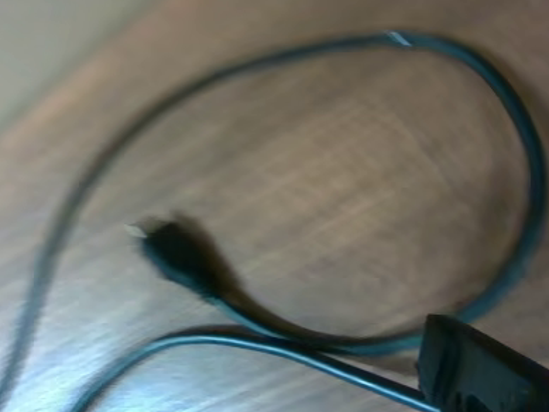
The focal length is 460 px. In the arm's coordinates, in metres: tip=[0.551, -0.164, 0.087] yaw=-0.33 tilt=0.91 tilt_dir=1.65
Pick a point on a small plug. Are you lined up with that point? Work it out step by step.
Small plug: pixel (175, 249)
Going straight down, the gripper lands at: (323, 344)
Error right in the picture ≈ -0.066 m
Error up in the picture ≈ 0.042 m
Picture right, in the arm's axes = (cos(yaw), sin(yaw)) = (cos(-0.33), sin(-0.33)) = (0.946, -0.324)
Picture up, in the arm's axes = (-sin(yaw), cos(yaw)) = (0.324, 0.946)
Move = error right · picture right + error up · picture up = -0.066 · (0.946, -0.324) + 0.042 · (0.324, 0.946) = (-0.049, 0.061) m
New position = tip + move = (0.551, -0.164) + (-0.049, 0.061) = (0.502, -0.103) m
Length of the move = √((-0.049)² + 0.061²) = 0.078 m
Lined up (within 0.02 m)? 0.078 ≥ 0.02, so no
